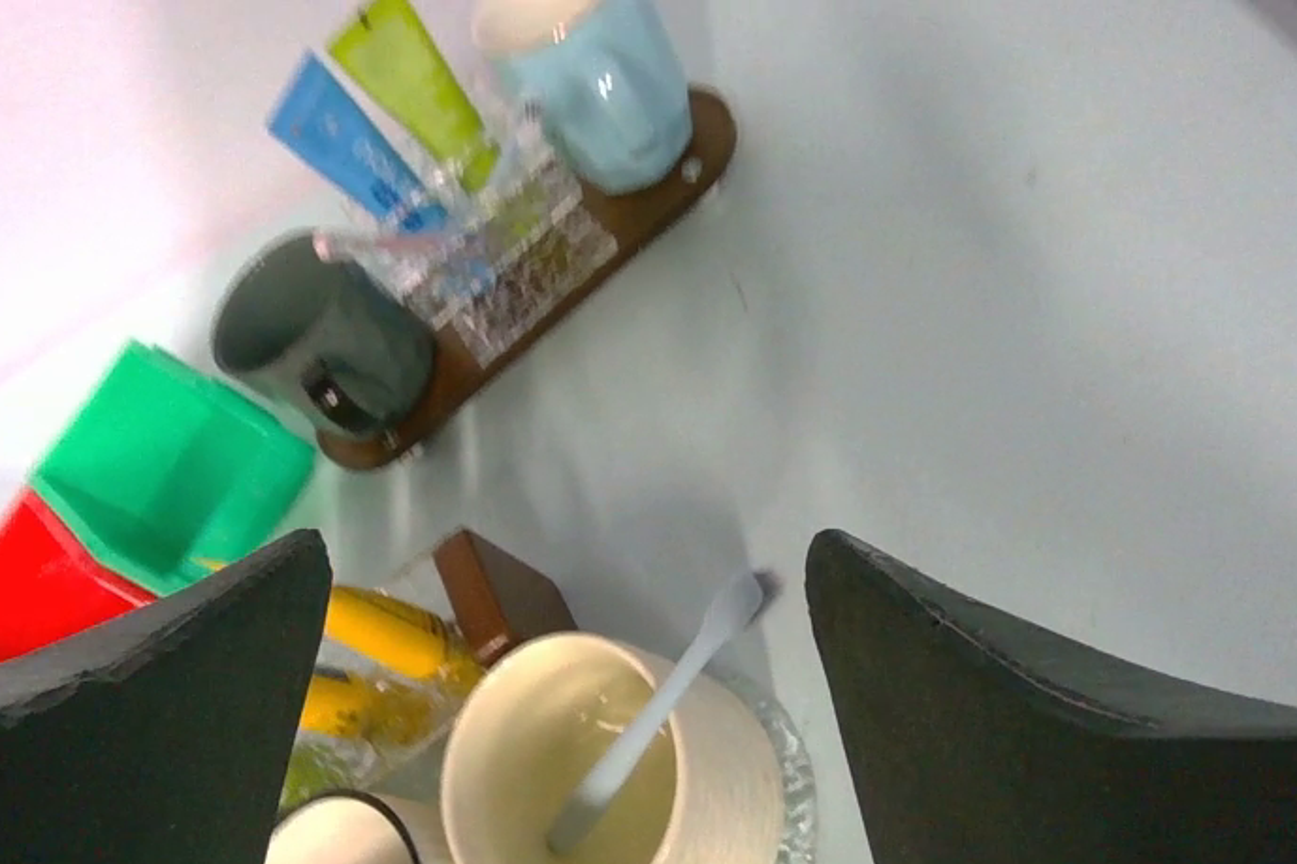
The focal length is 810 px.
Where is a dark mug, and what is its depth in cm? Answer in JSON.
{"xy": [319, 343], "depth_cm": 39.4}
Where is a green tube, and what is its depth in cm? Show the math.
Position in the image: (386, 51)
Endpoints: (397, 119), (451, 70)
Size in the image = sqrt((451 - 397)**2 + (119 - 70)**2) = 73 px
Actual size ~ 3.7 cm
Depth = focal length * actual size / size in the image = 810 * 3.7 / 73 = 41.1 cm
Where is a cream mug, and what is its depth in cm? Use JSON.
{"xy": [680, 846], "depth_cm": 22.8}
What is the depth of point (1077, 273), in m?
0.327
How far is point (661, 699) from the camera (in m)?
0.237
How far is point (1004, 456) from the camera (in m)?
0.311
